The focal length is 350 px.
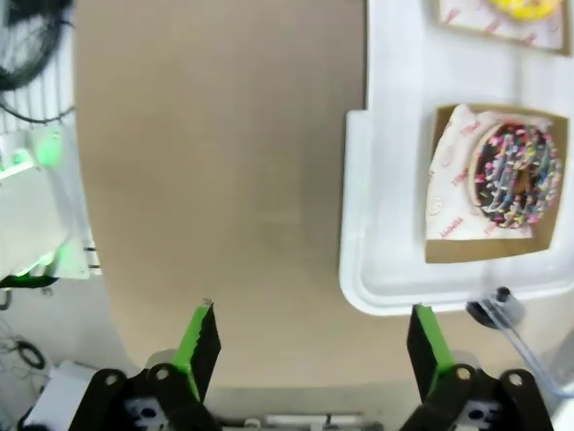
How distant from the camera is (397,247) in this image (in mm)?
306

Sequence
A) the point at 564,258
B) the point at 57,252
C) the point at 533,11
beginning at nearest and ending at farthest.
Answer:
the point at 533,11 < the point at 564,258 < the point at 57,252

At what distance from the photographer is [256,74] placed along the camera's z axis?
10.48 inches

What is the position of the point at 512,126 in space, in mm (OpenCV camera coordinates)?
(184, -73, 242)

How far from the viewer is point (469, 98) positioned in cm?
26.0

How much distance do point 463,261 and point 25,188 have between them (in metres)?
0.516

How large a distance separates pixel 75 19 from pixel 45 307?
1638mm

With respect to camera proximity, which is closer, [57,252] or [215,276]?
[215,276]

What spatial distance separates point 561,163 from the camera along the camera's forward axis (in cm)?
24.7

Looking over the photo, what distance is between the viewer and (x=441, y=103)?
26.3 centimetres

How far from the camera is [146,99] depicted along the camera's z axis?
273mm

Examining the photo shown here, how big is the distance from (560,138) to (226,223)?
0.313 meters

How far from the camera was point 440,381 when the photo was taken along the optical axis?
9.3cm

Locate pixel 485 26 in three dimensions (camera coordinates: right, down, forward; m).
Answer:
(0.166, -0.160, 0.235)

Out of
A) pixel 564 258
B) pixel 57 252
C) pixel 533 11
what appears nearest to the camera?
pixel 533 11

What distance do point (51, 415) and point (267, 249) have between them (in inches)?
64.89

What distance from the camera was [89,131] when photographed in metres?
0.282

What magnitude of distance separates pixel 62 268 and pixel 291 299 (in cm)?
38.7

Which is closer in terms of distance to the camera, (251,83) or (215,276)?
(251,83)

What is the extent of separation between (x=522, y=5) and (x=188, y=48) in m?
0.280

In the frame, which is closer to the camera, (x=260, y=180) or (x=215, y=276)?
(x=260, y=180)

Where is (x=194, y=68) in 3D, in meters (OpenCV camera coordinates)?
(-0.076, -0.120, 0.265)

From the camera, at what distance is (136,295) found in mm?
340
